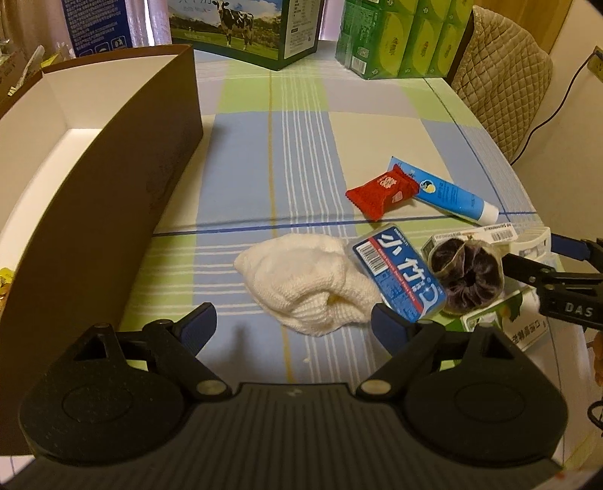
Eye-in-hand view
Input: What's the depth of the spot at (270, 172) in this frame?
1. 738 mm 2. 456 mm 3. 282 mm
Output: 3. 282 mm
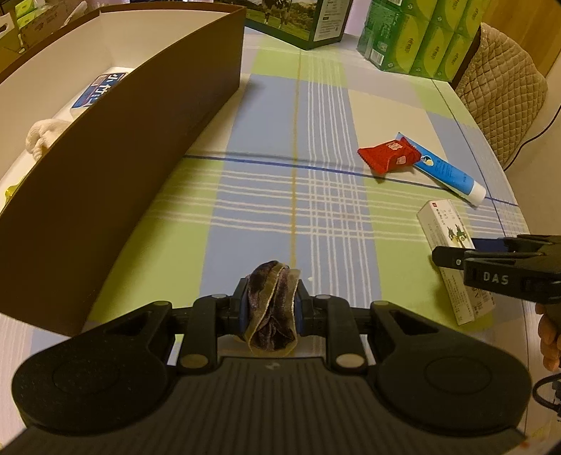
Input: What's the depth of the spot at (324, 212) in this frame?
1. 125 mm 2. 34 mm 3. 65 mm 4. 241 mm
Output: 4. 241 mm
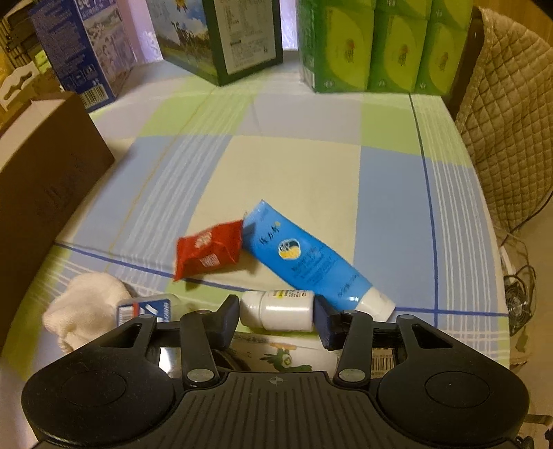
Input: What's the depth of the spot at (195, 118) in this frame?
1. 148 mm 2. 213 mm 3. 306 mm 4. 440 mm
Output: 3. 306 mm
